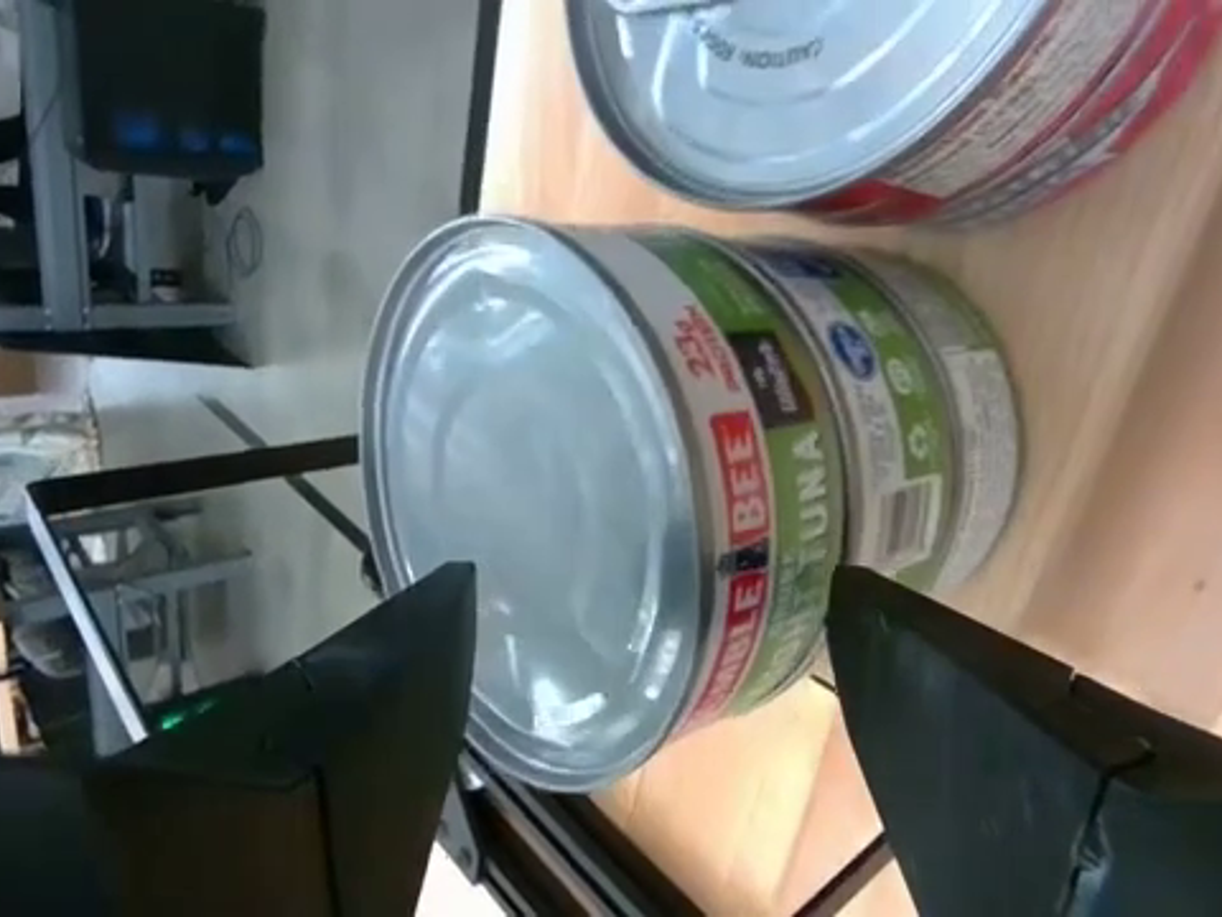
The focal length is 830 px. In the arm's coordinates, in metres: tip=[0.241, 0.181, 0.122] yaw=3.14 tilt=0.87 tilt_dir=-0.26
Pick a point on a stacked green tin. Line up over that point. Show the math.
Stacked green tin: at (775, 459)
Spot straight below the gripper: (653, 608)
Gap right in the image ≈ 0.012 m
Gap up in the image ≈ 0.021 m
Image right, in the arm's axes = (cos(yaw), sin(yaw)) = (cos(3.14), sin(3.14)) = (-1.000, 0.002)
Image up, in the arm's axes = (-sin(yaw), cos(yaw)) = (-0.002, -1.000)
Move = gap right × image right + gap up × image up = 0.012 × (-1.000, 0.002) + 0.021 × (-0.002, -1.000) = (-0.012, -0.021) m
New position = tip + move = (0.241, 0.181) + (-0.012, -0.021) = (0.229, 0.160) m
Length of the move = √((-0.012)² + (-0.021)²) = 0.024 m
Lined up already (within 0.02 m)? 0.024 ≥ 0.02, so no
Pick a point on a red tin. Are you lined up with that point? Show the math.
Red tin: at (902, 105)
Spot straight below the gripper: (653, 608)
Gap right in the image ≈ 0.018 m
Gap up in the image ≈ 0.064 m
Image right, in the arm's axes = (cos(yaw), sin(yaw)) = (cos(3.14), sin(3.14)) = (-1.000, 0.002)
Image up, in the arm's axes = (-sin(yaw), cos(yaw)) = (-0.002, -1.000)
Move = gap right × image right + gap up × image up = 0.018 × (-1.000, 0.002) + 0.064 × (-0.002, -1.000) = (-0.018, -0.064) m
New position = tip + move = (0.241, 0.181) + (-0.018, -0.064) = (0.223, 0.117) m
Length of the move = √((-0.018)² + (-0.064)²) = 0.066 m
Lined up (within 0.02 m)? 0.066 ≥ 0.02, so no
